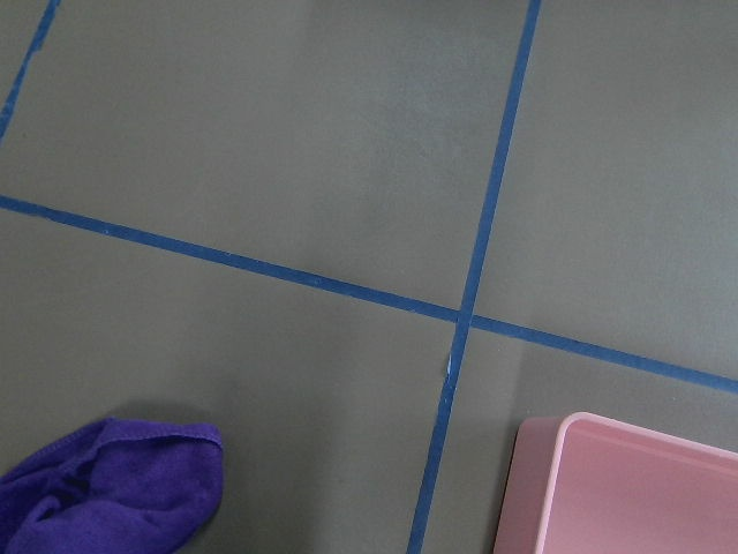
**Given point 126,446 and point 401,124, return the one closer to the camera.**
It's point 126,446.

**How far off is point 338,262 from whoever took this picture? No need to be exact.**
It's about 42 centimeters away.

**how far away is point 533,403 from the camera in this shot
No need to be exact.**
It's roughly 41 centimeters from the lens.

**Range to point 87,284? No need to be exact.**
The depth is 42 centimeters.

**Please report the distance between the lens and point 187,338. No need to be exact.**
Roughly 41 centimeters from the viewpoint.

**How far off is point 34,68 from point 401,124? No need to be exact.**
About 31 centimeters.

